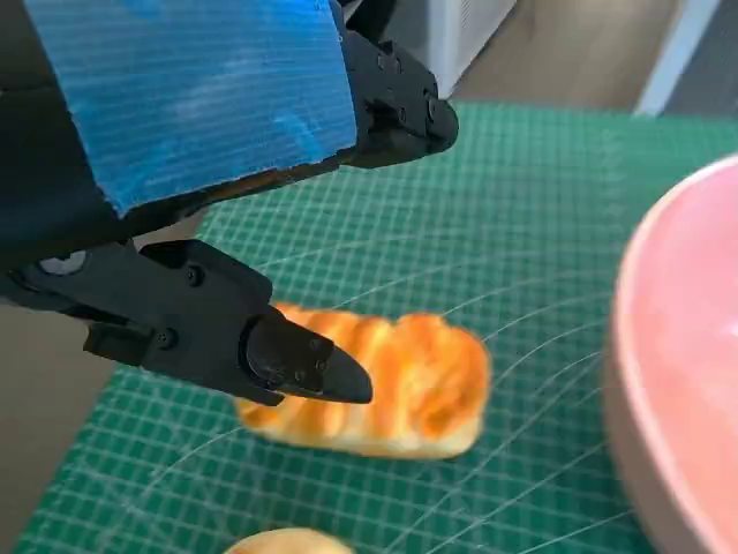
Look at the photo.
pixel of the loaf: column 381, row 386
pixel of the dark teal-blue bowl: no dark teal-blue bowl in this image
